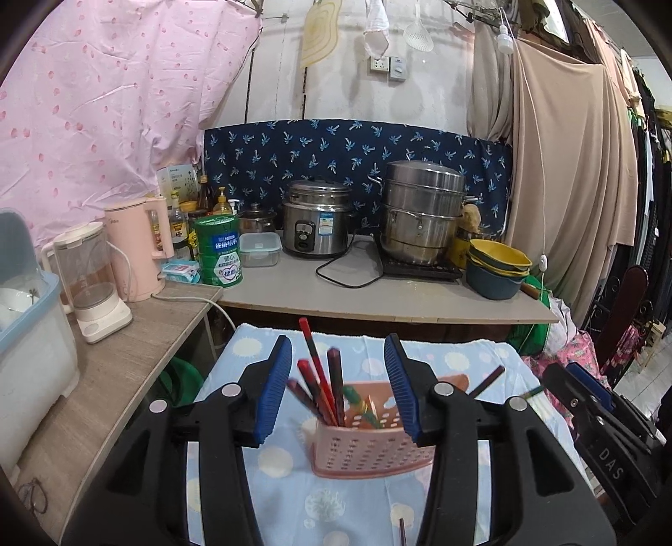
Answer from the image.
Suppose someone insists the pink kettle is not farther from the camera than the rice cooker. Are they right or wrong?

right

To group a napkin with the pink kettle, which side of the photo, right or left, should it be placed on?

left

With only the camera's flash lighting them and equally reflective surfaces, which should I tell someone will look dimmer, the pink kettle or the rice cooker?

the rice cooker

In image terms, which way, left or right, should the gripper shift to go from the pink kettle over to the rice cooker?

right

